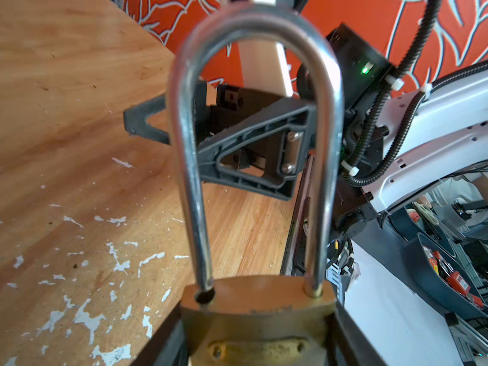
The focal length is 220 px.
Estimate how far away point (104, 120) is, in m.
0.347
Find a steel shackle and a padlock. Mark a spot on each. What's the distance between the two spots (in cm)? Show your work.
Steel shackle: at (224, 24), depth ≈ 5.3 cm
Padlock: at (254, 320), depth ≈ 7.3 cm
Offset across the image ≈ 8.0 cm
Depth offset = 7.3 − 5.3 = 2.0 cm
Distance = √(offset across the image² + depth offset²) = √(8.0² + 2.0²) = 8.2 cm
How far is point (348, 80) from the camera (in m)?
0.203
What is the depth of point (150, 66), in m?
0.505
